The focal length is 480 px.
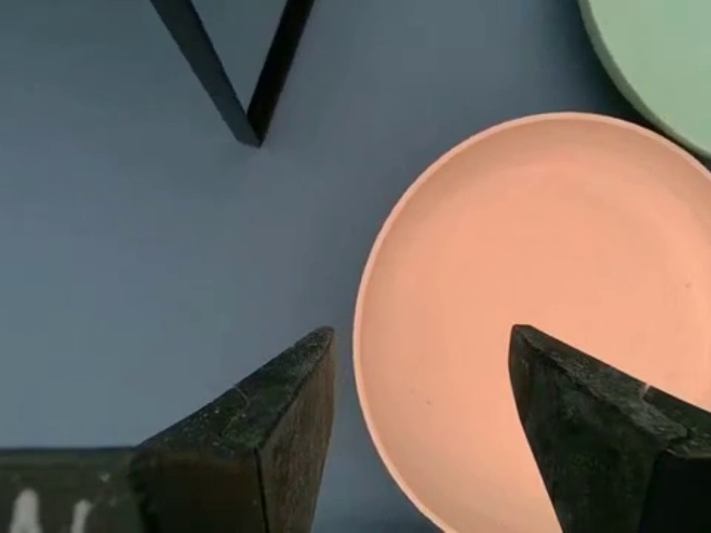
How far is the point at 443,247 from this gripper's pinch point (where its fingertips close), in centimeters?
10.4

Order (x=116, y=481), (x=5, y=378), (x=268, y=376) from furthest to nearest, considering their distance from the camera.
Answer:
(x=5, y=378), (x=268, y=376), (x=116, y=481)

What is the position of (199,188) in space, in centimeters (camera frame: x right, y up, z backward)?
(-6.7, 3.3, -21.0)

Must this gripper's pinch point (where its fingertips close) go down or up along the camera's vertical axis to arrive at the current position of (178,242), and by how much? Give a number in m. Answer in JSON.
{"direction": "up", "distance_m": 0.030}

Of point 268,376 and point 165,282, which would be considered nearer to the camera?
point 268,376

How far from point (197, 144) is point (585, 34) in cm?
19.3

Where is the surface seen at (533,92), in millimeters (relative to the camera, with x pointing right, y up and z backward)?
(85, 83, -224)

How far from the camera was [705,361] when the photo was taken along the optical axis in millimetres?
215

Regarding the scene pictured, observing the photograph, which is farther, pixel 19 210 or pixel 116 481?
pixel 19 210

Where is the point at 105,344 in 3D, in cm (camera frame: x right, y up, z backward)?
(-10.4, -3.2, -20.4)

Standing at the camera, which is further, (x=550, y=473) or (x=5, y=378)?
(x=5, y=378)

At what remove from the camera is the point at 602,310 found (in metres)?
0.215

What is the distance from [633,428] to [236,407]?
55 mm

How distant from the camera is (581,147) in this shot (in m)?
0.208

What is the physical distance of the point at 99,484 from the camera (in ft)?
0.114

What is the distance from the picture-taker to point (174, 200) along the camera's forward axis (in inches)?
8.23

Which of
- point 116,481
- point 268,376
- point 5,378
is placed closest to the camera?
point 116,481

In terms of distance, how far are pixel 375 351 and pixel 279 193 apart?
8.0 cm

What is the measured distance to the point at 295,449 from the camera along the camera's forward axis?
75 mm

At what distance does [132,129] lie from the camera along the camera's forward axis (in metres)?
0.209

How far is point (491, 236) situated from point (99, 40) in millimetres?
188

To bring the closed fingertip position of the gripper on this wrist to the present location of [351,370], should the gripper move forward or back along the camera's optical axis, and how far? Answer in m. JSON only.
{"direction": "forward", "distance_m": 0.102}

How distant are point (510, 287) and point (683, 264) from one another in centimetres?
8.7

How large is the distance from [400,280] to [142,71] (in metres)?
0.142

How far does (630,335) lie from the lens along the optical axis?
0.708 feet

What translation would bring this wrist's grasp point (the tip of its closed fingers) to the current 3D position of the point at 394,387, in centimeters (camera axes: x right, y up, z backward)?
(0.0, -2.9, -8.6)

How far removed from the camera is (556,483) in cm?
8.1
